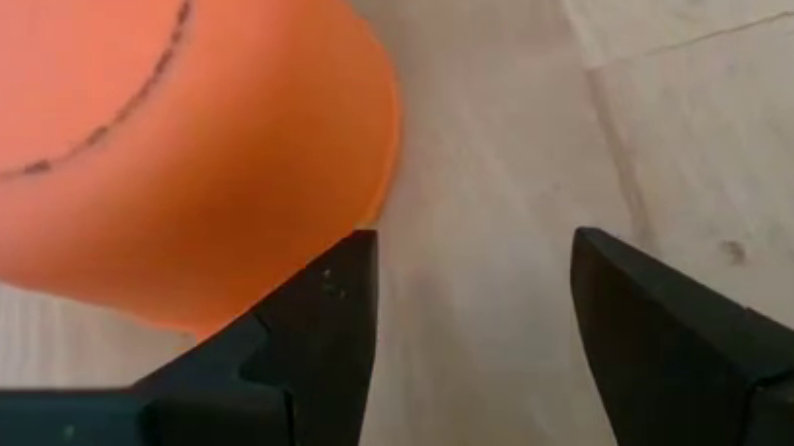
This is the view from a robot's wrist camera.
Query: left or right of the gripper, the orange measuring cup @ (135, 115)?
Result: left
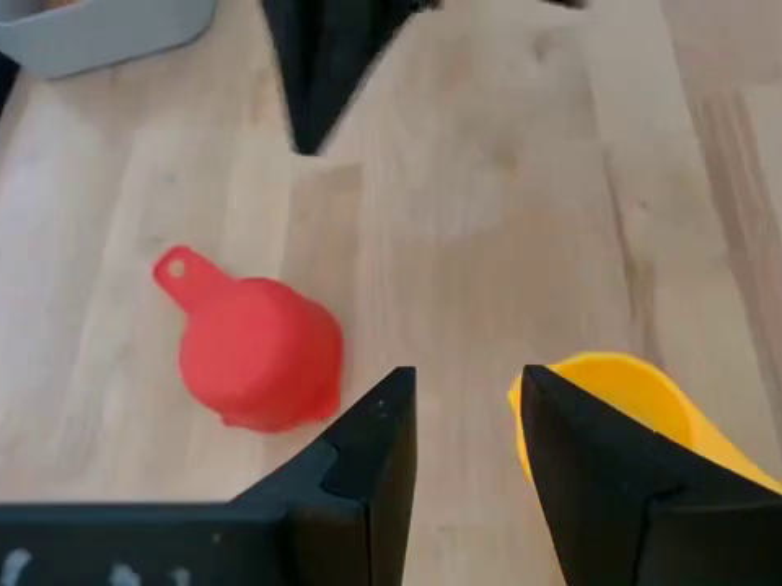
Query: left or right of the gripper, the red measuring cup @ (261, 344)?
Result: left
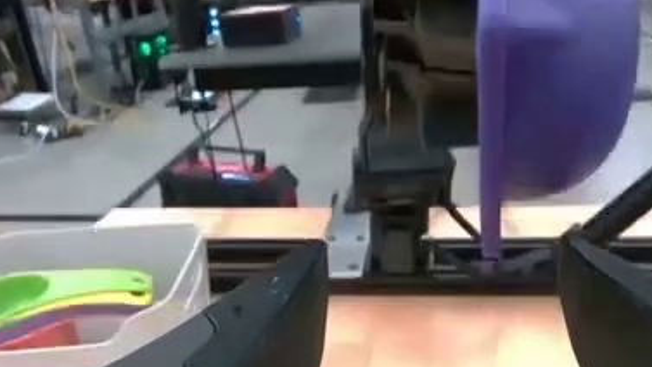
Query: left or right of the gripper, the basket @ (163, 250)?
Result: left
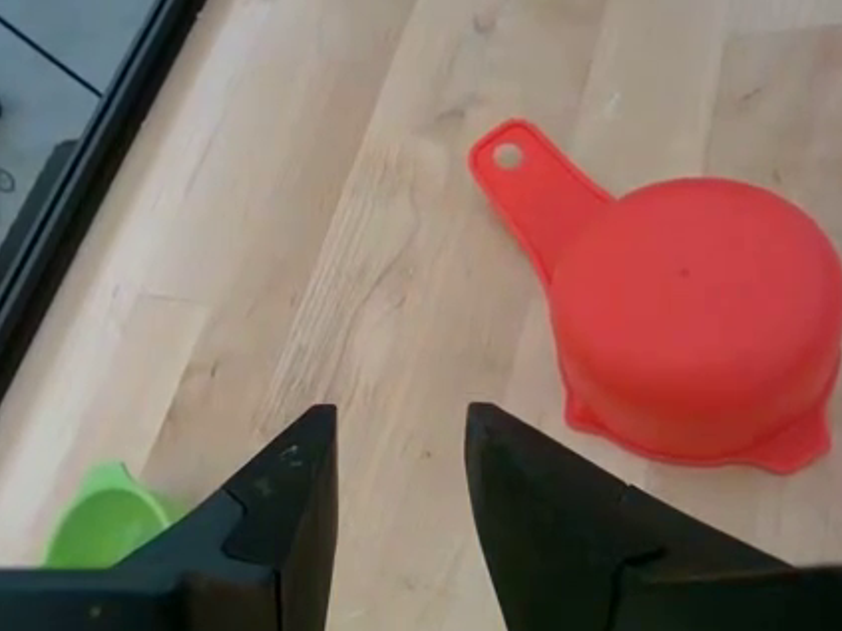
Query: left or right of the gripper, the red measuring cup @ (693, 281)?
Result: right
